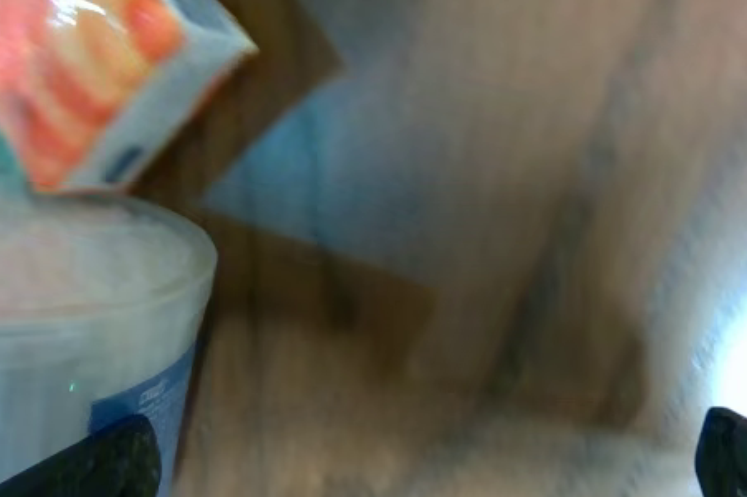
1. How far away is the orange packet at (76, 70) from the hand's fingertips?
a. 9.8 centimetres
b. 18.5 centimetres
a
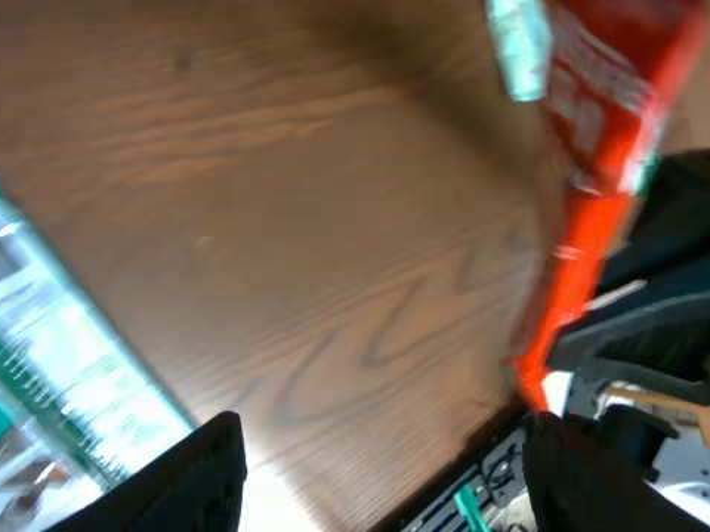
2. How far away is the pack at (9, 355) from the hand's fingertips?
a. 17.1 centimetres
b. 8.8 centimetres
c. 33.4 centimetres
c
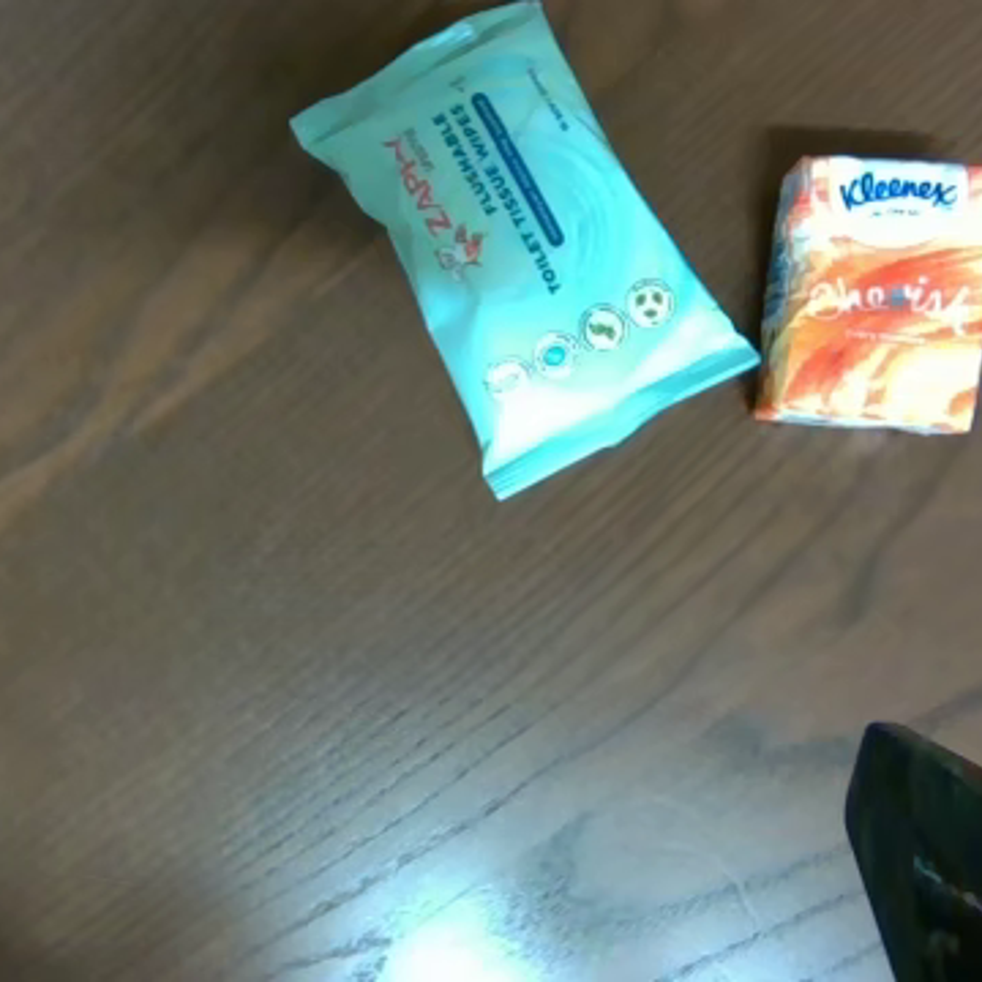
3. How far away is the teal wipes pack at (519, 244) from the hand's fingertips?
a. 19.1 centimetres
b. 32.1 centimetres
a
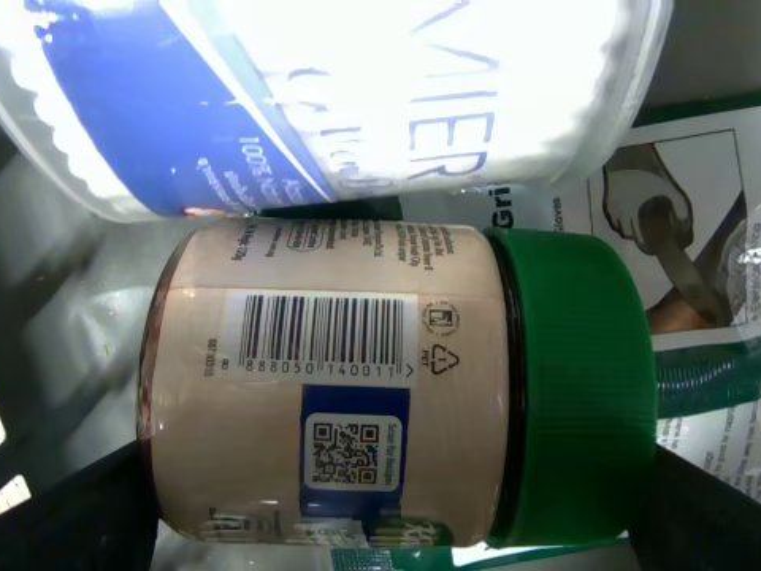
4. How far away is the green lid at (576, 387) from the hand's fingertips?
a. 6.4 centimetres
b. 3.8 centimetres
b
